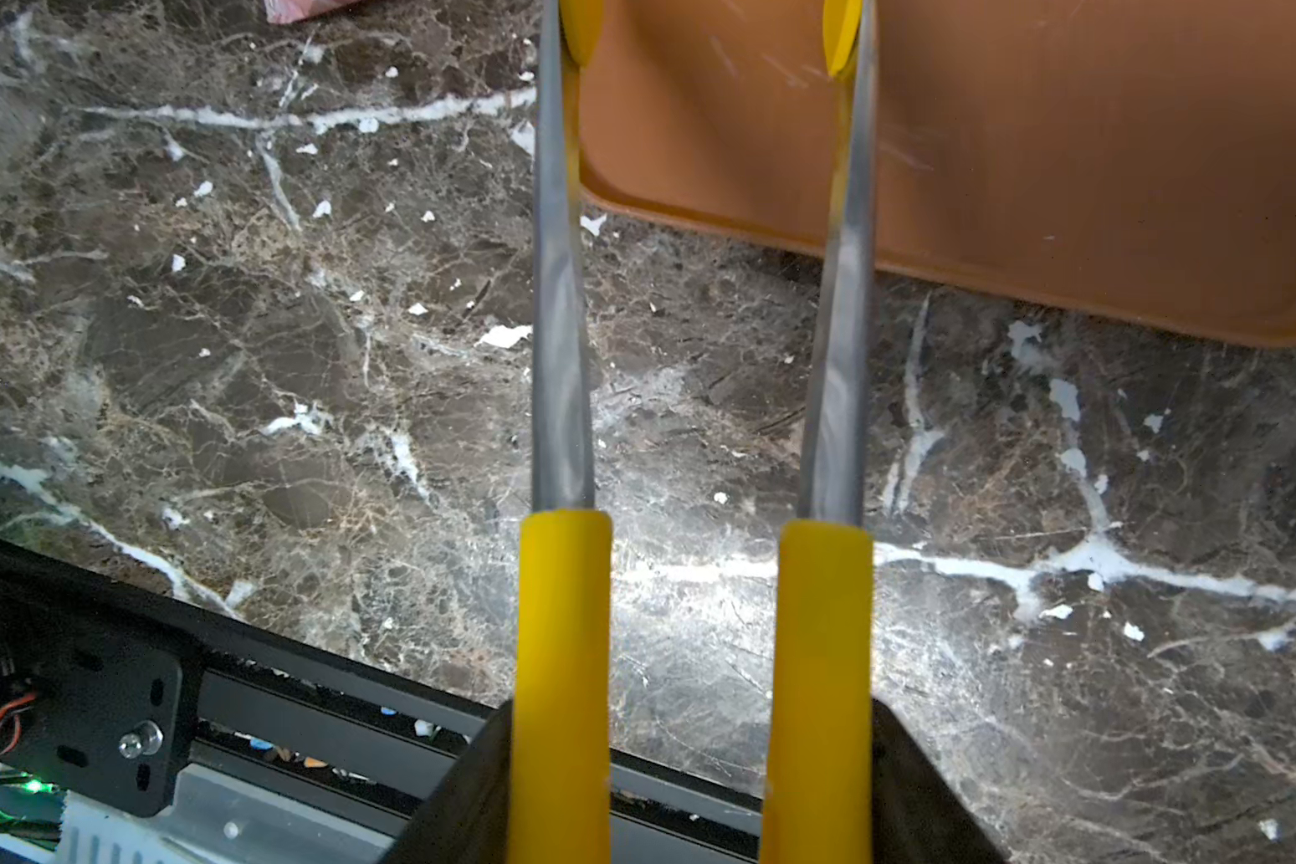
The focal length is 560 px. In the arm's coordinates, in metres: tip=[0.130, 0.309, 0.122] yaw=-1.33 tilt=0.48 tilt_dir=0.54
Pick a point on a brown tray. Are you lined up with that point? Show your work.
Brown tray: pixel (1175, 64)
Spot straight below the gripper: (735, 544)
Offset right in the image ≈ 0.139 m
Offset up in the image ≈ 0.150 m
Image right, in the arm's axes = (cos(yaw), sin(yaw)) = (cos(-1.33), sin(-1.33)) = (0.238, -0.971)
Image up, in the arm's axes = (-sin(yaw), cos(yaw)) = (0.971, 0.238)
Move = offset right × image right + offset up × image up = 0.139 × (0.238, -0.971) + 0.150 × (0.971, 0.238) = (0.179, -0.099) m
Target = tip + move = (0.130, 0.309) + (0.179, -0.099) = (0.309, 0.210) m
Length of the move = √(0.179² + (-0.099)²) = 0.205 m
Lined up (within 0.02 m)? 0.205 ≥ 0.02, so no
